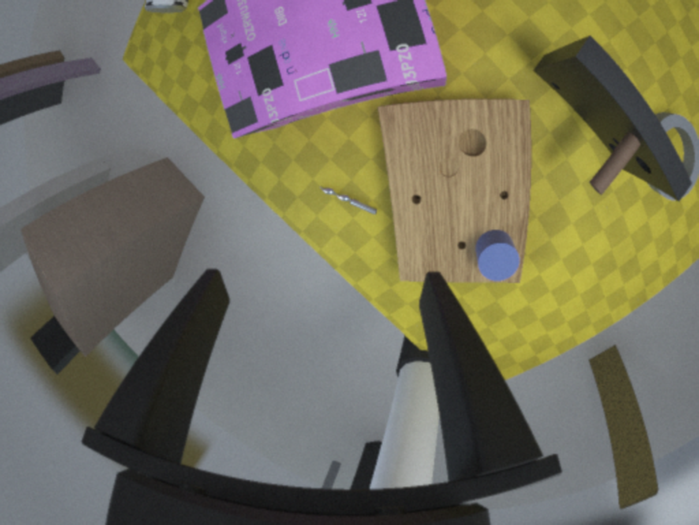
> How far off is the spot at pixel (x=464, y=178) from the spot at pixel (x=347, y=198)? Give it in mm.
145 mm
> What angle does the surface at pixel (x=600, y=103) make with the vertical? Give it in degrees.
0°
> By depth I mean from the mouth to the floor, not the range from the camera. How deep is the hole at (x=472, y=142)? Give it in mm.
17 mm
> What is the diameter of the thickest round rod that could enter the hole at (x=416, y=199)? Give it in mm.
11 mm
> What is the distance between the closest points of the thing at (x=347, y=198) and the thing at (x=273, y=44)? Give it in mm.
88 mm
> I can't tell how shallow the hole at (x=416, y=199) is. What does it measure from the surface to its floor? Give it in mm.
21 mm
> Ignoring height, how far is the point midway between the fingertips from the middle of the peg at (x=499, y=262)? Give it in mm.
133 mm
